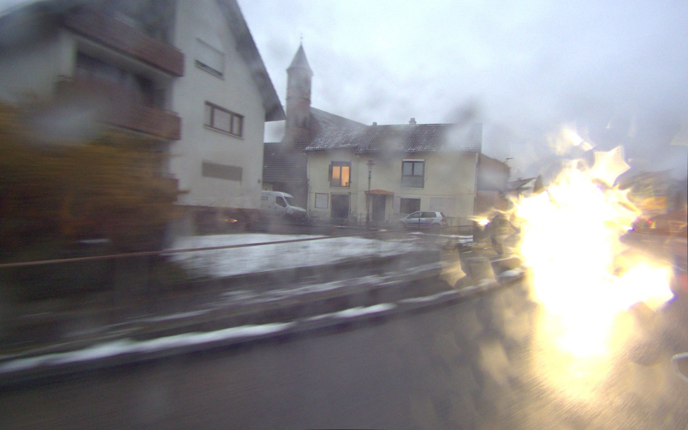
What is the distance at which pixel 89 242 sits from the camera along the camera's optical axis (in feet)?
17.0

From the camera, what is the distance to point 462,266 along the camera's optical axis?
795 cm

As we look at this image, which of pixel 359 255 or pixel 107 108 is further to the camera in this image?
pixel 359 255

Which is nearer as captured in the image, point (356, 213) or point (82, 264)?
point (82, 264)

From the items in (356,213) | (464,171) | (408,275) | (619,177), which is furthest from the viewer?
(619,177)

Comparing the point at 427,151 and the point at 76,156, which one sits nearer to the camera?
the point at 76,156

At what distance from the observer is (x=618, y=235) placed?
3923 centimetres

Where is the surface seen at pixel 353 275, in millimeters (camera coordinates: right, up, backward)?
(125, -1064, -6794)

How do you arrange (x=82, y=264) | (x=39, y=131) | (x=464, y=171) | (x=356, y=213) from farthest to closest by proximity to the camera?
1. (x=356, y=213)
2. (x=464, y=171)
3. (x=82, y=264)
4. (x=39, y=131)

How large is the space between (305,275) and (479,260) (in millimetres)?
4422

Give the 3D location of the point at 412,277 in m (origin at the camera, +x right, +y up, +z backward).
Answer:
(1.29, -1.12, -6.87)

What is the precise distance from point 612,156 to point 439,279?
139 feet

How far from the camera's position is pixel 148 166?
5.54 metres

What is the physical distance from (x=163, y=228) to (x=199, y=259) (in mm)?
1283

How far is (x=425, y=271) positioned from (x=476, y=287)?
1353 mm

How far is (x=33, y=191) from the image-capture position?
4.58 meters

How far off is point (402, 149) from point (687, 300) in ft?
73.9

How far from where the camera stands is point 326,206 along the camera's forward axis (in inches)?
1238

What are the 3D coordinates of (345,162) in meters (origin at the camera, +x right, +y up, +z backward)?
(-0.12, 4.66, -30.99)

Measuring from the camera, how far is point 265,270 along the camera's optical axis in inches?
263

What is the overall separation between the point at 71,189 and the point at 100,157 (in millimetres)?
549

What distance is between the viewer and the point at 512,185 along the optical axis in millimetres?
33423

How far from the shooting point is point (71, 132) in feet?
16.2
